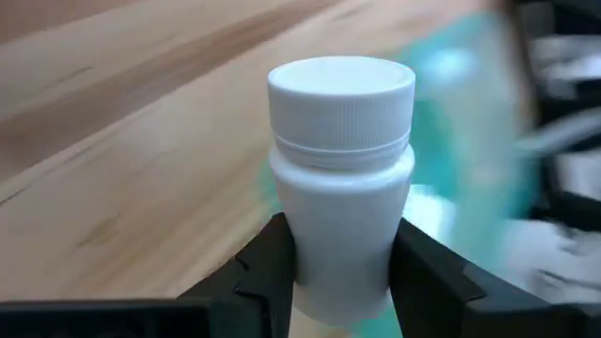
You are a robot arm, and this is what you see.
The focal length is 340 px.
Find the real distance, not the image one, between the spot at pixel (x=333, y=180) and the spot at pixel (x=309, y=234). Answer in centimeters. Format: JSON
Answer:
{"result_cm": 1.7}
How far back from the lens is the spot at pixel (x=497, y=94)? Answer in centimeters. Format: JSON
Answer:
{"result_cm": 49.0}
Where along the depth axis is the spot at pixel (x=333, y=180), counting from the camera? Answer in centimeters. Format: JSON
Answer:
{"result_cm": 7.5}
